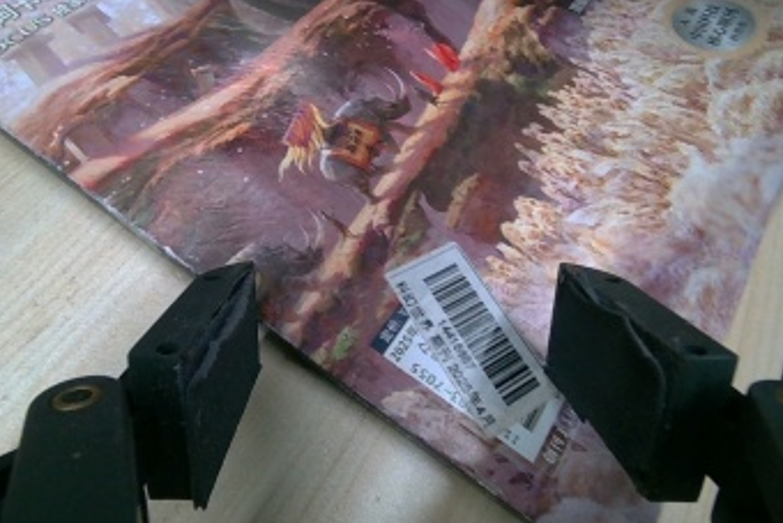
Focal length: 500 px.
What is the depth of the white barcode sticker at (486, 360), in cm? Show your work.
Actual span ≈ 4.0 cm
Edge pixels: (419, 260), (525, 419)
Span in the image = √((525 − 419)² + (419 − 260)²) = 191 px
Depth = focal length × actual span ÷ span in the image = 500 × 4.0 ÷ 191 = 10.5 cm
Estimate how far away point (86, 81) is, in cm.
12.5
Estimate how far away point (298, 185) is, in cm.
11.9
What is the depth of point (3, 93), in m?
0.12
